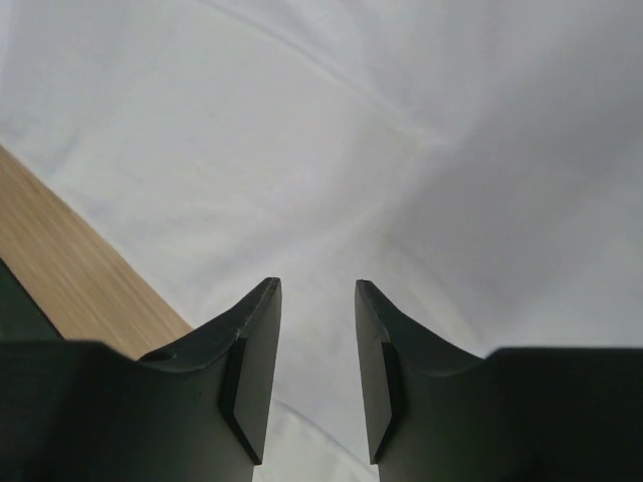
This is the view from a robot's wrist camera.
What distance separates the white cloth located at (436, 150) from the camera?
around 19.1 cm

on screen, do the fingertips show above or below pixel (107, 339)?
above

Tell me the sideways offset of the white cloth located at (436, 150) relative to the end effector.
5.8 cm to the right

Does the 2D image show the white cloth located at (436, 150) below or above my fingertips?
above

